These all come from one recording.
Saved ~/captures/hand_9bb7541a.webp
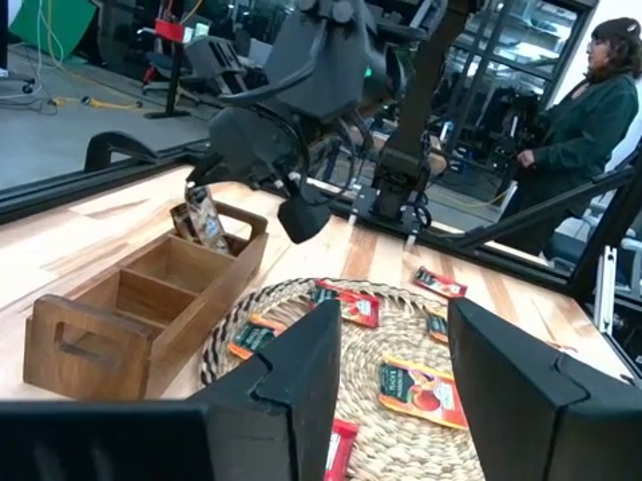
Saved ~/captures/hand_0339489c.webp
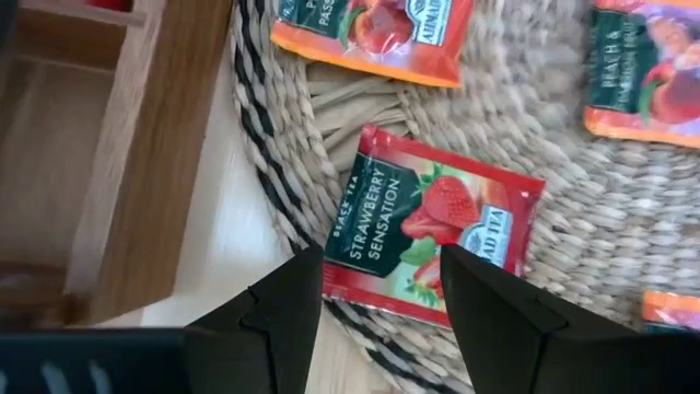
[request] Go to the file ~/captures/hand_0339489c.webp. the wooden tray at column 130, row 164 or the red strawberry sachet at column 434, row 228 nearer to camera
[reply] wooden tray
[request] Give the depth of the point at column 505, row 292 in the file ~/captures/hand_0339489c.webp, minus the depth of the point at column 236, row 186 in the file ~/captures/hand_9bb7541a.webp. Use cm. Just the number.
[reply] -67
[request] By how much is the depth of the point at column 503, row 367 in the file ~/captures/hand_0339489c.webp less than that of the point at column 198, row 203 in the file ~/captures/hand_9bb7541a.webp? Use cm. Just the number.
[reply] 35
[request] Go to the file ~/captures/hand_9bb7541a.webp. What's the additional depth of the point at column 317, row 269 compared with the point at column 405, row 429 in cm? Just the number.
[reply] 22
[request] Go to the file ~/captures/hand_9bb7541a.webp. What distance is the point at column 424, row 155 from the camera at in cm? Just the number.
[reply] 67
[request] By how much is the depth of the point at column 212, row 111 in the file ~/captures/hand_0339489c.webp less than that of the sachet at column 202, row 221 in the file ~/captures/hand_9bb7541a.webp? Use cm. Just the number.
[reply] 28
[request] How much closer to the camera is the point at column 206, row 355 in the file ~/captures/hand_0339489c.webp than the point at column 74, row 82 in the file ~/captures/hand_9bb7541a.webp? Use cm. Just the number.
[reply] 441
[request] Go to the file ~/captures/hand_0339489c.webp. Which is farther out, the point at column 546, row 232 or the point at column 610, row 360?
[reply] point at column 546, row 232
